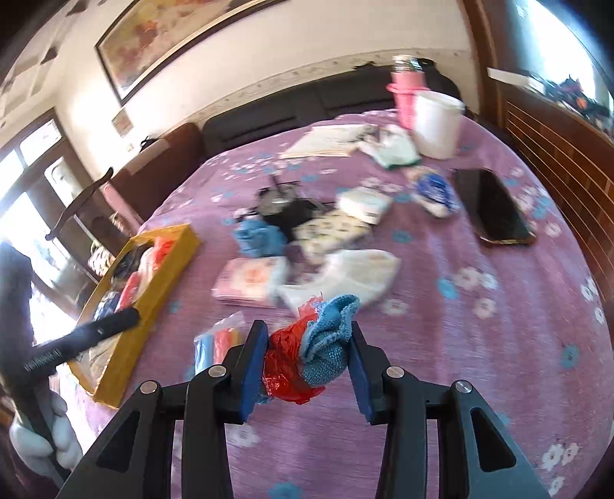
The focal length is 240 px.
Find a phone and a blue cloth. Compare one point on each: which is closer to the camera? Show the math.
Phone: pixel (497, 220), depth ≈ 20.3 cm
Blue cloth: pixel (259, 240), depth ≈ 25.5 cm
Compare the depths: 20.3 < 25.5
Answer: phone
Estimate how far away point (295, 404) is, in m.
0.166
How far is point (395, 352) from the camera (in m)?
0.170
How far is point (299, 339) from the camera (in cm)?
10.6
